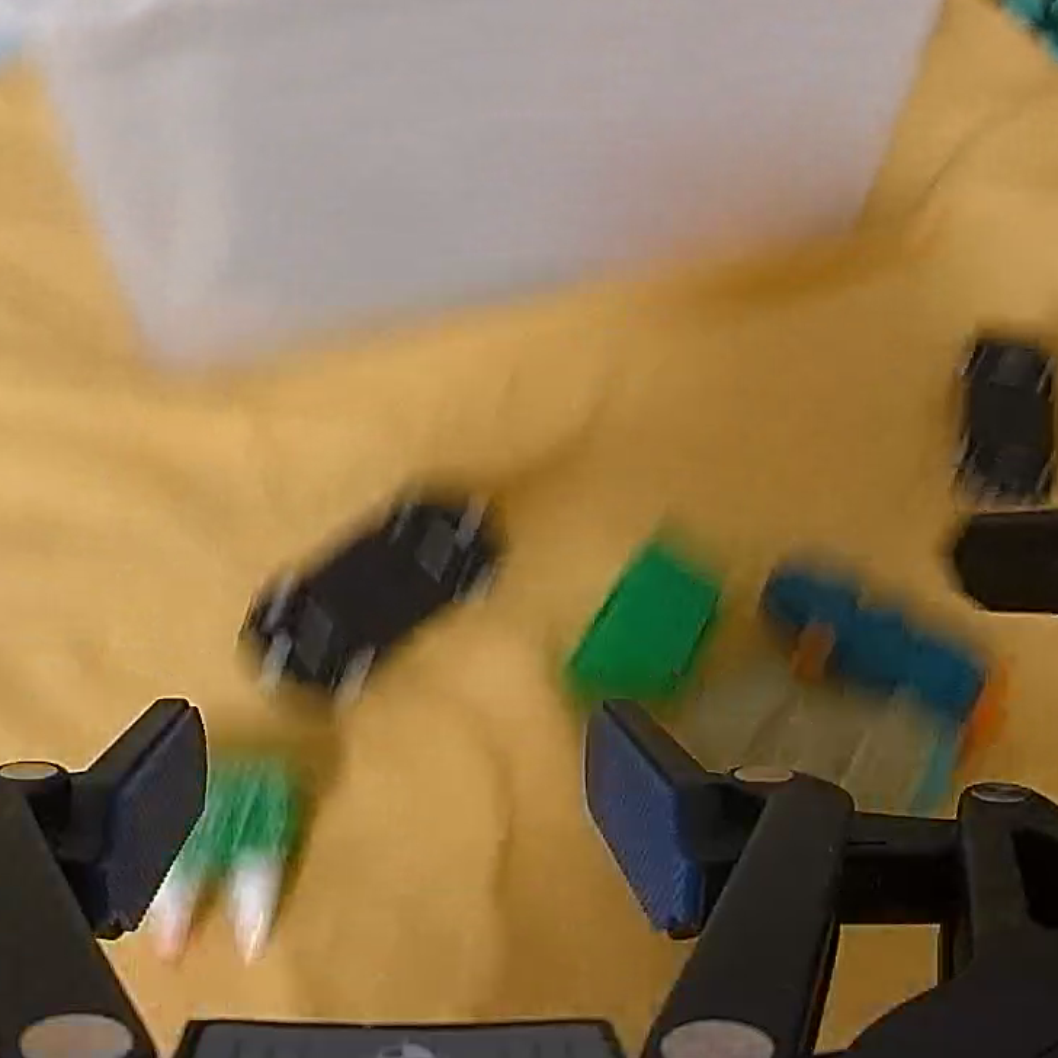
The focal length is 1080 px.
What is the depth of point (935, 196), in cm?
32.0
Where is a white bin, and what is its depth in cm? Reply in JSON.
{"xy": [454, 28], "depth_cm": 21.9}
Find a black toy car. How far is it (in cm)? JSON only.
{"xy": [374, 595], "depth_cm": 24.0}
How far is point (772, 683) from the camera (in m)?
0.221
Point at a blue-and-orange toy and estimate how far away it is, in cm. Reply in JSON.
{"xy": [875, 645], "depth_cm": 21.9}
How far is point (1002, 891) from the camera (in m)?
0.072
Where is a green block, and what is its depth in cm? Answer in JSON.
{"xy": [645, 624], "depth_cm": 21.6}
